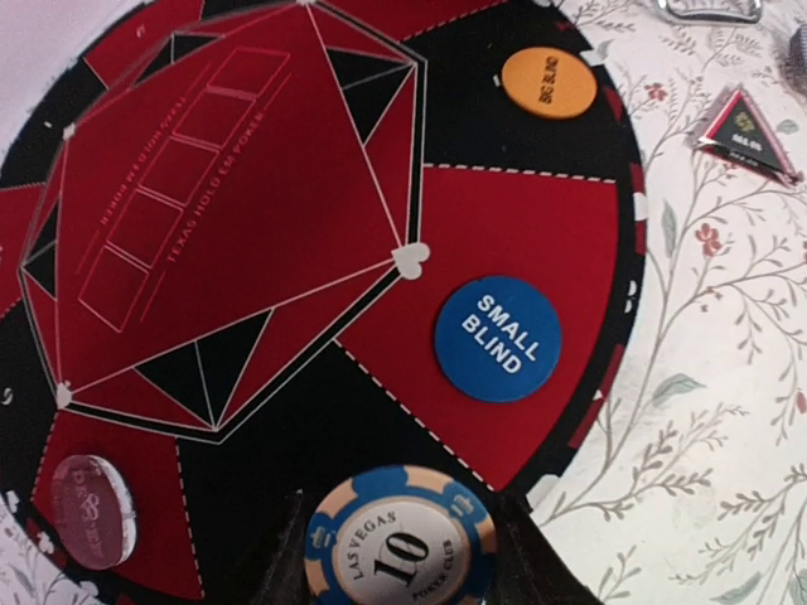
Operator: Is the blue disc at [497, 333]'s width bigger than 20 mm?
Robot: yes
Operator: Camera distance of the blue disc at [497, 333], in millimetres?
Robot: Around 160 mm.
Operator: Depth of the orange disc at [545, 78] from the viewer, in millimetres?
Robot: Depth: 191 mm.
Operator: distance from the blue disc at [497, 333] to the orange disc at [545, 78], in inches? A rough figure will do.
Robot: Approximately 5 in.
